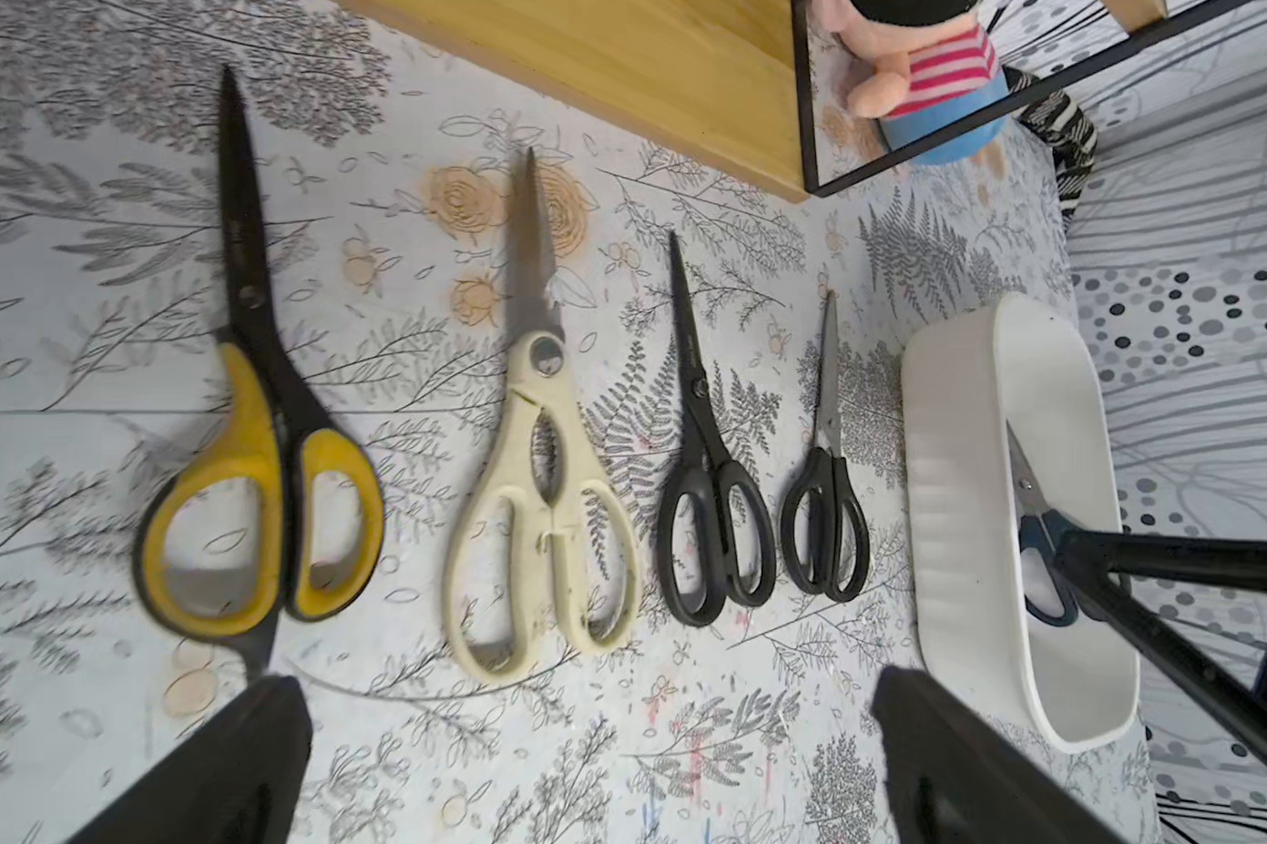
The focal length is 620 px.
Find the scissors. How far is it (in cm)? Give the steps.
Position in the image: (546, 531)
Edge pixels: (541, 189), (541, 638)
Size in pixels = 638 − 189 = 449 px
Real size ≈ 16.5 cm
Distance = focal length × real size / size in pixels = 620 × 16.5 / 449 = 22.8 cm
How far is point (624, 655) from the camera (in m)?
0.26
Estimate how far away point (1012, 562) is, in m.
0.33
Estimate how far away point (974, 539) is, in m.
0.35
